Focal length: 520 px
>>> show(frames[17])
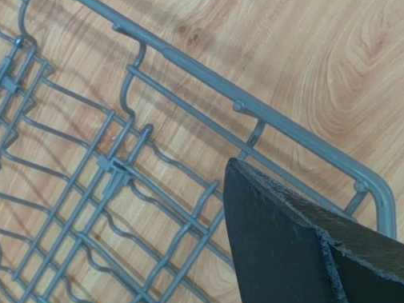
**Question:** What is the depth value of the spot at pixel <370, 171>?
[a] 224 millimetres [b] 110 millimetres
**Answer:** [a]

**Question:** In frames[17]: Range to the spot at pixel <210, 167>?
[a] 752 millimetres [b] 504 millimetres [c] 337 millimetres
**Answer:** [c]

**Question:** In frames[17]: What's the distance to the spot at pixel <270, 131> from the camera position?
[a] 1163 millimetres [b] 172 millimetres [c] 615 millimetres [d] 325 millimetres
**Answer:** [d]

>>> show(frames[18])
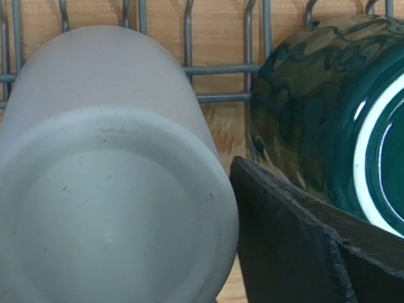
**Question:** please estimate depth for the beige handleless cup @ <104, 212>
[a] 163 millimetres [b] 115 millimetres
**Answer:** [b]

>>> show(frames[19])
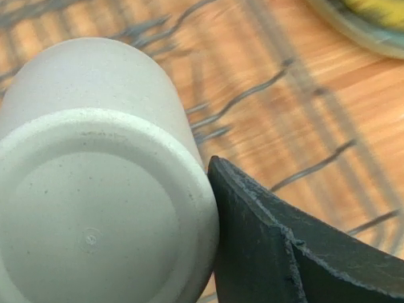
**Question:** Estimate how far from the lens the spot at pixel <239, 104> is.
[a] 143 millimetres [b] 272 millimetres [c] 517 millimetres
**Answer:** [c]

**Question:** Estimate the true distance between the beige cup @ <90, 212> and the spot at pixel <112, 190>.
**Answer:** 7 millimetres

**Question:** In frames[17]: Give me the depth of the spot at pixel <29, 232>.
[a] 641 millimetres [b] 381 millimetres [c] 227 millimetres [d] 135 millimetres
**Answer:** [b]

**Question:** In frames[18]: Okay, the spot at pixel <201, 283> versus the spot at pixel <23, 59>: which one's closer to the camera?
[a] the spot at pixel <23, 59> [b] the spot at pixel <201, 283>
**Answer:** [b]

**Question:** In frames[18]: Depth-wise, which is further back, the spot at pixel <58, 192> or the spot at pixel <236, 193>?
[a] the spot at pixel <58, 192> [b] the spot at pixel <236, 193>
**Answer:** [b]

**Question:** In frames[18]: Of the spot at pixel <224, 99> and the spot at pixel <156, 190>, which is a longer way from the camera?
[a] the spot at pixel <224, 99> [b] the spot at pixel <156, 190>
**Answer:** [a]

